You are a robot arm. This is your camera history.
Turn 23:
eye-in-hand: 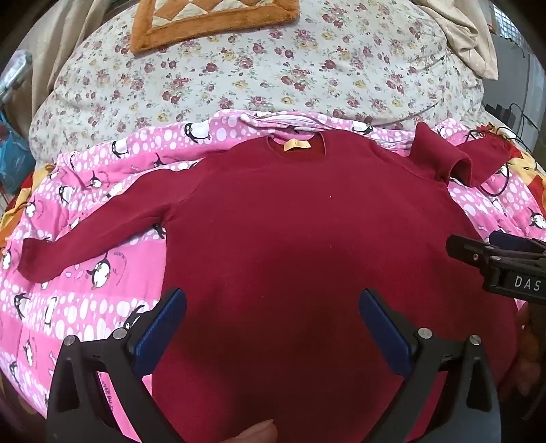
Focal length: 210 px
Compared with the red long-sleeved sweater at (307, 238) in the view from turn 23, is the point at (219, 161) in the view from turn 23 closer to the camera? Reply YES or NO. NO
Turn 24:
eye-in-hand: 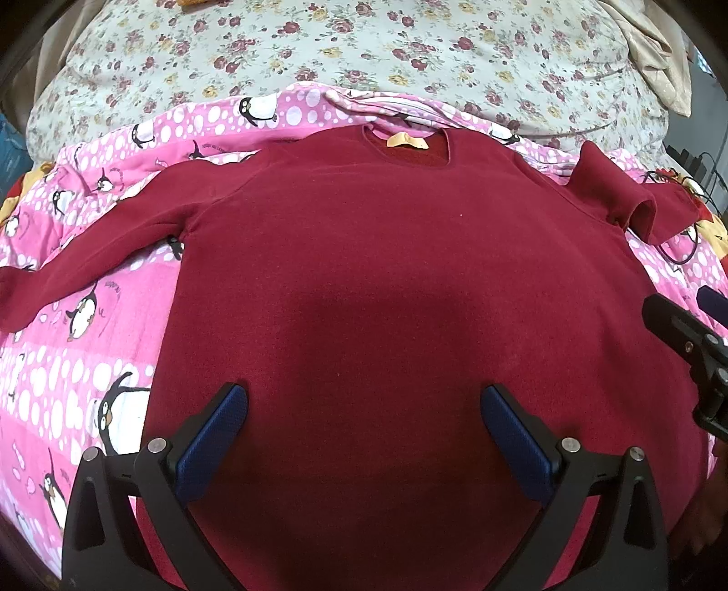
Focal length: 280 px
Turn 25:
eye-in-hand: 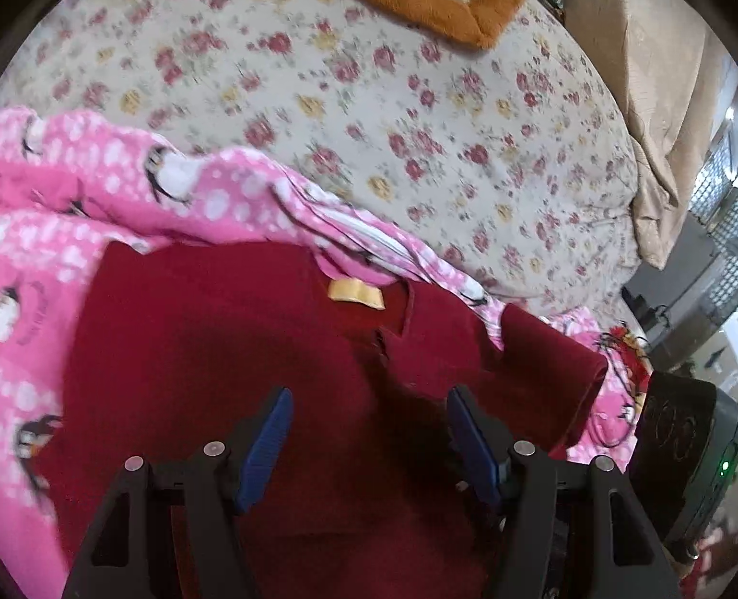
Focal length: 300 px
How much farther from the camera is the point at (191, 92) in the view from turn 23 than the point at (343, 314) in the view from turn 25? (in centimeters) 11.1 cm
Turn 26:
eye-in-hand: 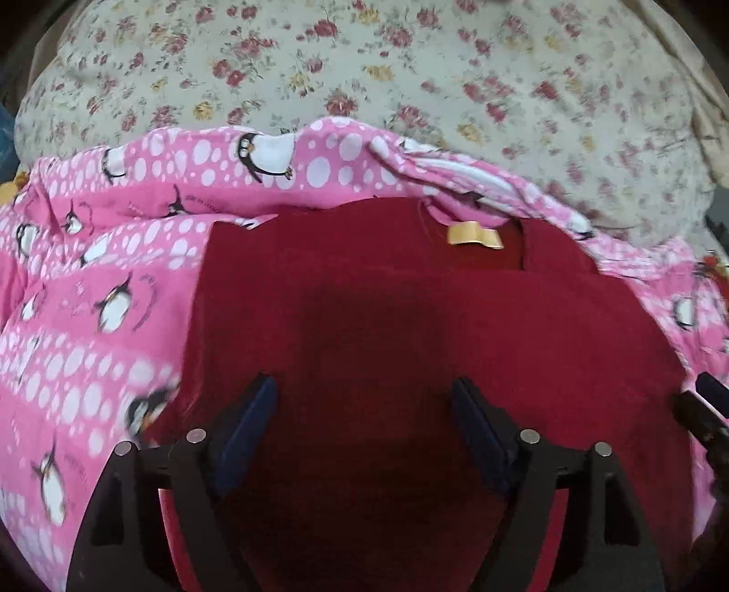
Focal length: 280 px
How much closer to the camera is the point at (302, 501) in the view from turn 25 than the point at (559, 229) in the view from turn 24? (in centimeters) 8.1 cm
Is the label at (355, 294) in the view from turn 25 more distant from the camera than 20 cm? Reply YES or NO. YES
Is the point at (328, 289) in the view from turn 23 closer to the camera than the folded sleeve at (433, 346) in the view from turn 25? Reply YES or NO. YES
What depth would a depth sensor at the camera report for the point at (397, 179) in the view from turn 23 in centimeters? 25.8 cm
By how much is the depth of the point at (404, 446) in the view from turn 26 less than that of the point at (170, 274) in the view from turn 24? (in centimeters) 4.1 cm
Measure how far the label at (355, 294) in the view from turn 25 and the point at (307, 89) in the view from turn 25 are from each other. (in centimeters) 19.6 cm
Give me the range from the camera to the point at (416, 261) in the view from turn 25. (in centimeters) 26.4 cm
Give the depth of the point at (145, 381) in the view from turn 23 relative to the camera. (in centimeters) 10.8 cm
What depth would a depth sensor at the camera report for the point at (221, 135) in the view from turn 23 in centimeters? 33.8 cm
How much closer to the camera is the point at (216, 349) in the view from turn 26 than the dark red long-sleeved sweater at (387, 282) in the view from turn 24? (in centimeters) 2.3 cm
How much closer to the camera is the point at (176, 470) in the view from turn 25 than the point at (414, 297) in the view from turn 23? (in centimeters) 7.6 cm
